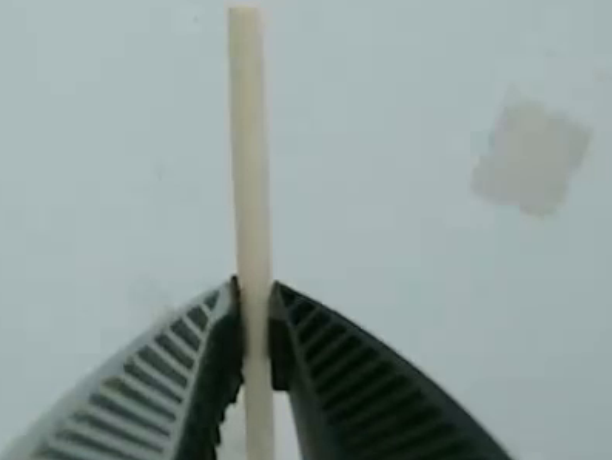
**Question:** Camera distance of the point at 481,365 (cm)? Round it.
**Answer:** 34 cm

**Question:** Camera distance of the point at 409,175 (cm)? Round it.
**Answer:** 31 cm

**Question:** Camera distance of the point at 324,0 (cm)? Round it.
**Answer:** 29 cm

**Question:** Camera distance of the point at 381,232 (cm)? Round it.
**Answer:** 32 cm

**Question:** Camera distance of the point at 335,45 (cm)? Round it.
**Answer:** 29 cm

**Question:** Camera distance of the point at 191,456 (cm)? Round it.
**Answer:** 9 cm

